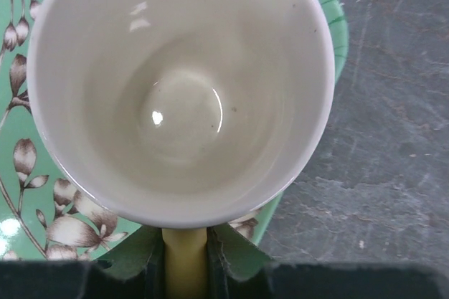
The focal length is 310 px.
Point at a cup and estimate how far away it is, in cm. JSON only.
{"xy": [181, 83], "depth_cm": 13.4}
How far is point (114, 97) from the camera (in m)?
0.111
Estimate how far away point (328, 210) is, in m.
0.217
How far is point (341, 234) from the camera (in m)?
0.219
